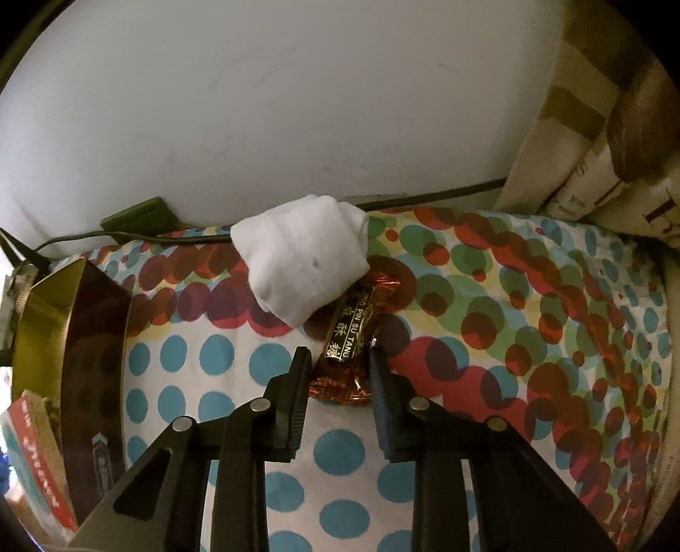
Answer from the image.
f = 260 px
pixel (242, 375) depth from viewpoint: 12.7 centimetres
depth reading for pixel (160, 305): 15.2 centimetres
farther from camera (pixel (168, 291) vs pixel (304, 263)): pixel (168, 291)
